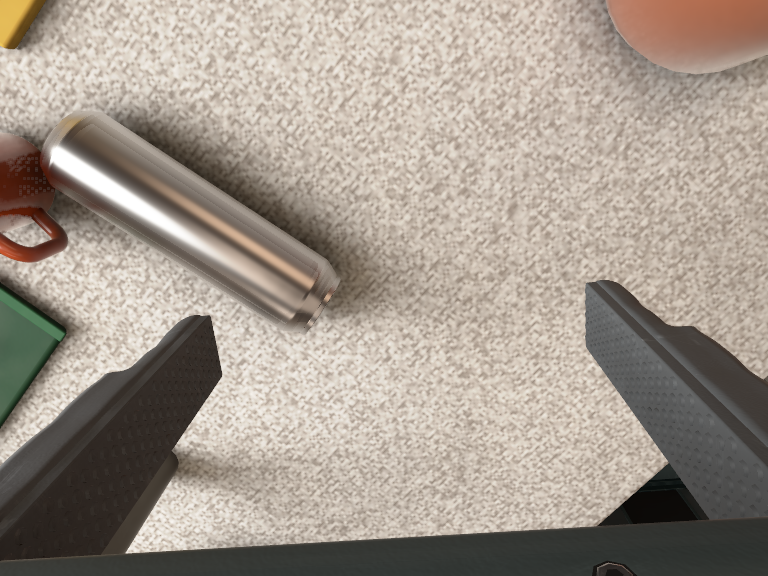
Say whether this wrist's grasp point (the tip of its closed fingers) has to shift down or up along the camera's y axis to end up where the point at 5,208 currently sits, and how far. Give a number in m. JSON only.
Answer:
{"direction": "up", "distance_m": 0.069}

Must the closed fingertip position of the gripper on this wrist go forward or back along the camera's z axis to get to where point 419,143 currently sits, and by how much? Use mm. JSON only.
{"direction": "forward", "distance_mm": 240}

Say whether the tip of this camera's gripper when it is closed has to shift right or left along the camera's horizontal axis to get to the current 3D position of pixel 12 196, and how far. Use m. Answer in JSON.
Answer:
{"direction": "left", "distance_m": 0.262}

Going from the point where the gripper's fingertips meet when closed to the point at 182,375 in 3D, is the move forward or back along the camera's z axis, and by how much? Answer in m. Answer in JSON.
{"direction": "back", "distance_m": 0.029}

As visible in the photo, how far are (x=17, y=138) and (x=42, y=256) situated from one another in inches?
4.11

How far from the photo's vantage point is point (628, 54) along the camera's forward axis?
0.425 metres

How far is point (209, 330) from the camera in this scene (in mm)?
205

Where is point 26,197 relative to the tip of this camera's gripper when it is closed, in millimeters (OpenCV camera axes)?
(-262, -80, 219)

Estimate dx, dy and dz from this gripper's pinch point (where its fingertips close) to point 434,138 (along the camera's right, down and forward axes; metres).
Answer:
(0.033, -0.127, 0.239)

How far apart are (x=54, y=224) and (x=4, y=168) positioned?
0.054m

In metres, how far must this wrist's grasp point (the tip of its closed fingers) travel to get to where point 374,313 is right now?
0.282

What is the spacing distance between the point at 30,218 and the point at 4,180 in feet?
0.168

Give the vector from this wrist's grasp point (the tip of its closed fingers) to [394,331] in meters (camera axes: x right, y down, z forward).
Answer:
(0.004, 0.021, 0.286)

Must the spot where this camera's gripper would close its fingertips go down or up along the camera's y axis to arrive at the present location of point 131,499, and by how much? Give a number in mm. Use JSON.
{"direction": "down", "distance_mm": 36}

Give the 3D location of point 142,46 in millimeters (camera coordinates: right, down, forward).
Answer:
(-177, -177, 434)

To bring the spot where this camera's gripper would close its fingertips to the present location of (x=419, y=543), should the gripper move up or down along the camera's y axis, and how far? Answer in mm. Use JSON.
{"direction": "down", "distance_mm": 17}

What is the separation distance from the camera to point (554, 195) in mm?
456

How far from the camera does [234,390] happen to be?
20.27 inches

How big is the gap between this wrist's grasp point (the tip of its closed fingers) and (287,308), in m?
0.228

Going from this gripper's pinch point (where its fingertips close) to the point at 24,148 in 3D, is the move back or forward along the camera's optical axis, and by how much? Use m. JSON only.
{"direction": "forward", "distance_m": 0.232}
